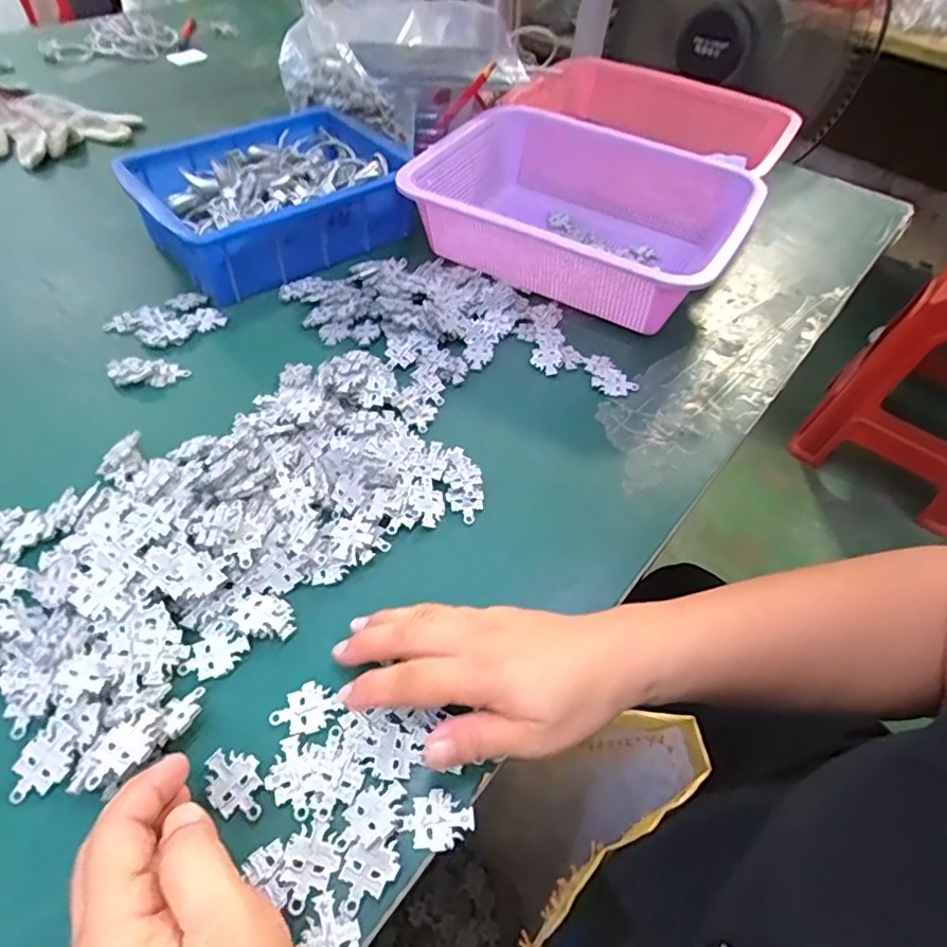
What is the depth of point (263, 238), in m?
0.548
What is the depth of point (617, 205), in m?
0.550
